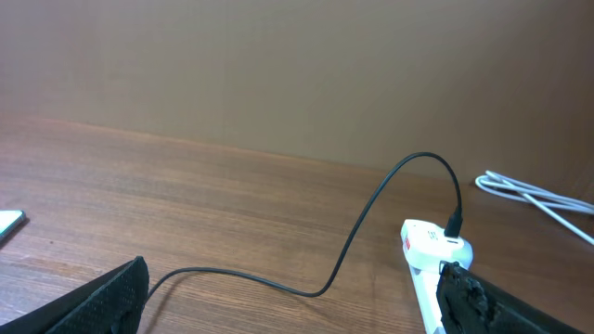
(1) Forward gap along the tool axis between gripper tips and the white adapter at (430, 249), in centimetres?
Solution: 18.5cm forward.
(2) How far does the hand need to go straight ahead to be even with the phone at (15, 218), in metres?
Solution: Approx. 0.220m.
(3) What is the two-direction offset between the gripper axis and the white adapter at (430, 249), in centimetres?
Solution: You'd move 14.5cm to the right and 14.4cm down.
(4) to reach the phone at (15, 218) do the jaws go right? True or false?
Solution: False.
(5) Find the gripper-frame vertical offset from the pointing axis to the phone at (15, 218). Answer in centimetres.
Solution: The gripper should go 13.2cm down.
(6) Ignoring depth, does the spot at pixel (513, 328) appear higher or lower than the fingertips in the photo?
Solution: The spot at pixel (513, 328) is lower in the photo.
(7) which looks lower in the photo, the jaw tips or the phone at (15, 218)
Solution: In the photo, the jaw tips appear lower than the phone at (15, 218).
